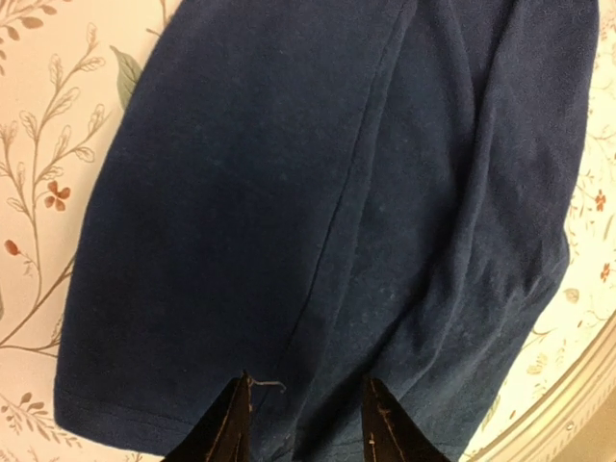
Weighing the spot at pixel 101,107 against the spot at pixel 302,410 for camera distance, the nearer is the spot at pixel 101,107.
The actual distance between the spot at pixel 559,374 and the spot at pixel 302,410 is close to 21.4 cm.
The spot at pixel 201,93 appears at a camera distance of 10.5 cm.
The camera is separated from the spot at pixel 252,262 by 11.8 cm.
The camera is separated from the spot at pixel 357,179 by 12.3 cm.
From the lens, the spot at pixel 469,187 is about 12.9 cm away.
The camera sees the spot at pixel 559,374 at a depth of 18.8 cm.
